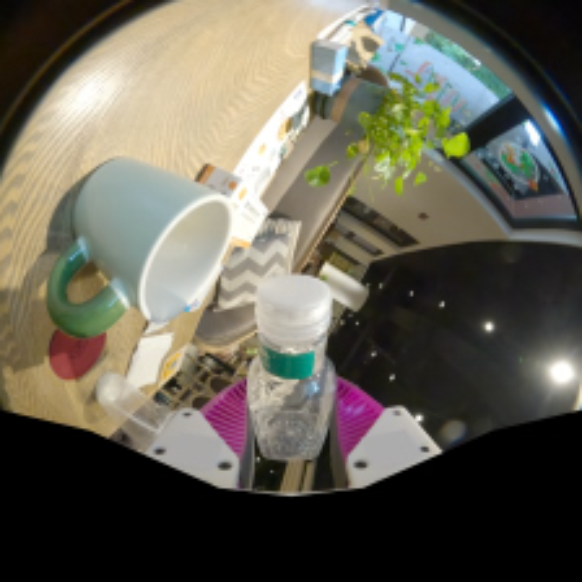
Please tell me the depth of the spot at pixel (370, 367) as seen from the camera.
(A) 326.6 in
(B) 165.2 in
(B) 165.2 in
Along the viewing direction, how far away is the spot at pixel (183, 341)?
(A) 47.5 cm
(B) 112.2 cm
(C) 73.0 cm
(A) 47.5 cm
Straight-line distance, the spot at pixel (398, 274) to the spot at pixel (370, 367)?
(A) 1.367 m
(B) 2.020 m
(B) 2.020 m
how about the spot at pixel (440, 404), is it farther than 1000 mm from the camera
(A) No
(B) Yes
(B) Yes
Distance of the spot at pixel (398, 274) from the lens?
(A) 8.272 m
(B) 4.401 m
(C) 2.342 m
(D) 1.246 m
(B) 4.401 m
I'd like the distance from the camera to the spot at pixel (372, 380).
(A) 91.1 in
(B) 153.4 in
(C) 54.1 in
(B) 153.4 in
